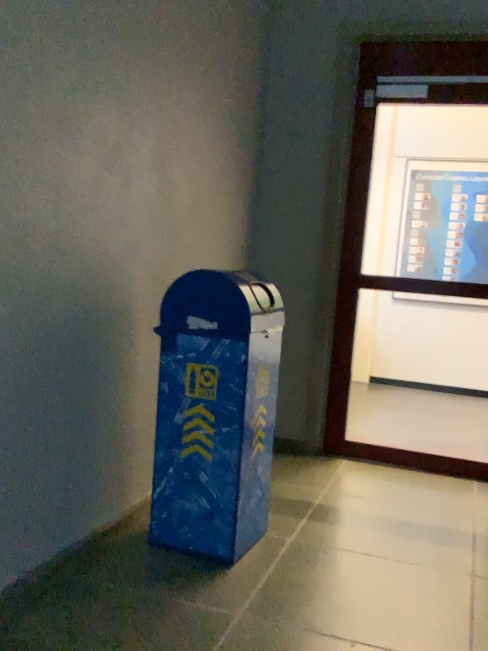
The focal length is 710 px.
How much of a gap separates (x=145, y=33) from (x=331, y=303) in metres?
1.92

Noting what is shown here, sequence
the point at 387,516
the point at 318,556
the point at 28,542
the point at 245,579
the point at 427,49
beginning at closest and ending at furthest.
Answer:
the point at 28,542 → the point at 245,579 → the point at 318,556 → the point at 387,516 → the point at 427,49

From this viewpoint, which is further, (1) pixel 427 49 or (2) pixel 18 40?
(1) pixel 427 49

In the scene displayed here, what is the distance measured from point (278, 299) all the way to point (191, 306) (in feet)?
1.35

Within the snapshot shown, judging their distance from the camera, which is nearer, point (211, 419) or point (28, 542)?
point (28, 542)

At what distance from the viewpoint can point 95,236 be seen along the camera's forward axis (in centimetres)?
255

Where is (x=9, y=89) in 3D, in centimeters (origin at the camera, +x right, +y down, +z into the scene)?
(-66, -66, 203)

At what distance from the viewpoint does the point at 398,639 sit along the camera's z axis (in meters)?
2.18

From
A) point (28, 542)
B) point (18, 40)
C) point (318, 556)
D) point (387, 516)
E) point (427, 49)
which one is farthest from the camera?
point (427, 49)

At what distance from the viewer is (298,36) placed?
13.5 ft

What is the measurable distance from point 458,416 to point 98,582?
2.48 metres

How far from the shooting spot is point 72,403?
252 cm

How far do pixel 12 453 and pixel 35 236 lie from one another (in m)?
0.67

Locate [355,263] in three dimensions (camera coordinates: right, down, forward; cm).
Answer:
(65, -36, 415)

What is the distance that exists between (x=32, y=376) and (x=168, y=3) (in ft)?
5.35

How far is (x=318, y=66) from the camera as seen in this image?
408 cm

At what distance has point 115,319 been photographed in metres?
2.76

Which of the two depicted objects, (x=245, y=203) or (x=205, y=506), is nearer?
(x=205, y=506)

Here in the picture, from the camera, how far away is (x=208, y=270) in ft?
11.5

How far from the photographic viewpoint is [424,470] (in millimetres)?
3996

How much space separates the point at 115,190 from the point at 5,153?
25.3 inches

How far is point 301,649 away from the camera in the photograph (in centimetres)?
209

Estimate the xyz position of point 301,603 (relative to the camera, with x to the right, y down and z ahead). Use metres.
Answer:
(0.19, 0.93, 2.38)
